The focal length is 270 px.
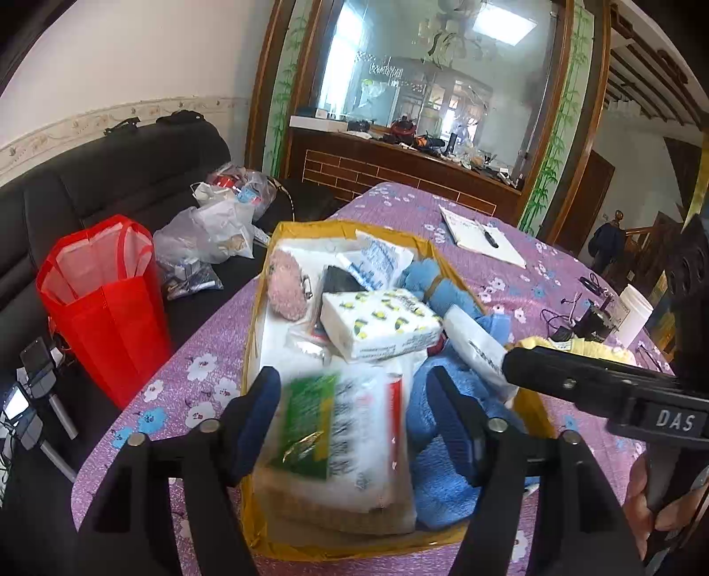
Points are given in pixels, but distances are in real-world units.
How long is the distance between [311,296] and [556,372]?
0.19 m

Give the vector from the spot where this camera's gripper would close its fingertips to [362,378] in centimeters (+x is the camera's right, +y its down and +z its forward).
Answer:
(0.6, 1.1, 1.9)

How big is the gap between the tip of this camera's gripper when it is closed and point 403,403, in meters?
0.04

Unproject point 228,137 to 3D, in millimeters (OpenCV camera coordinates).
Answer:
(-763, -990, 1334)

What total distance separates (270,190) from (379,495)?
1.17 meters

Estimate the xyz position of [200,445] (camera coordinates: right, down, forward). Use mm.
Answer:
(-44, 43, 61)

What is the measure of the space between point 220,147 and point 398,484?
4.609 feet

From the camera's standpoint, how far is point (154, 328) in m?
0.35

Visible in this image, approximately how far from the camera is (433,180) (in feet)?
3.75

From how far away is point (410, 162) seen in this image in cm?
112.6

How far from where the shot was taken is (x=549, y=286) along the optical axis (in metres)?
0.45

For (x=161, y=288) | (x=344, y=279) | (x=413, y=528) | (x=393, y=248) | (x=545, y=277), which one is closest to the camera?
(x=413, y=528)

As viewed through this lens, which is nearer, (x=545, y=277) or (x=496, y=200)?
(x=545, y=277)

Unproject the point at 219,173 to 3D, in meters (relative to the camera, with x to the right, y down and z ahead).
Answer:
(-0.549, -0.509, 0.936)

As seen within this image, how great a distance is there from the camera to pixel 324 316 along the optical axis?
186mm

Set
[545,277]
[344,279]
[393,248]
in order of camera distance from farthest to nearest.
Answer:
[545,277] > [393,248] > [344,279]

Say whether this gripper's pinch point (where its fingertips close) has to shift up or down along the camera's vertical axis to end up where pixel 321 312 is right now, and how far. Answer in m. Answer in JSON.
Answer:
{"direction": "up", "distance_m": 0.025}

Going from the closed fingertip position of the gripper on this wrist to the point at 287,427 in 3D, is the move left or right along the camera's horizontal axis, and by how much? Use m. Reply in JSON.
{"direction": "left", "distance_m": 0.032}

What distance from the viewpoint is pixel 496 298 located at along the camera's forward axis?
1.067 ft

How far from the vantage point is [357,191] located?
1269 mm

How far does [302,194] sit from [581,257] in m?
4.17

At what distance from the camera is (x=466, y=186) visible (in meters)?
1.12

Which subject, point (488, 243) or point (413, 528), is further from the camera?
point (488, 243)

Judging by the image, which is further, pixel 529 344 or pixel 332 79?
pixel 332 79

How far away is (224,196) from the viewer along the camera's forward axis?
86.7 centimetres

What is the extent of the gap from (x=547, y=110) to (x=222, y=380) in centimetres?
156.1

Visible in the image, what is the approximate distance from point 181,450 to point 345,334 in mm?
113
